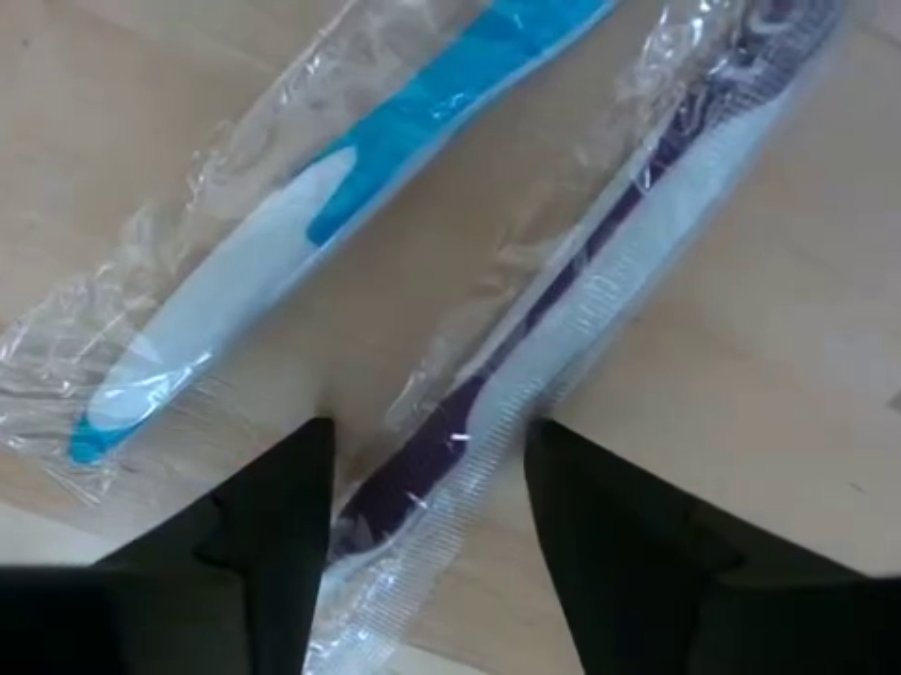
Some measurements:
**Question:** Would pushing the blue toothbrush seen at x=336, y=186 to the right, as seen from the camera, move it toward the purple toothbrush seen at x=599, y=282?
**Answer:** Yes

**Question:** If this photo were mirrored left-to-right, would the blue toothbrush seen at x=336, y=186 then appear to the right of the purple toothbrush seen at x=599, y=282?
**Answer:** Yes

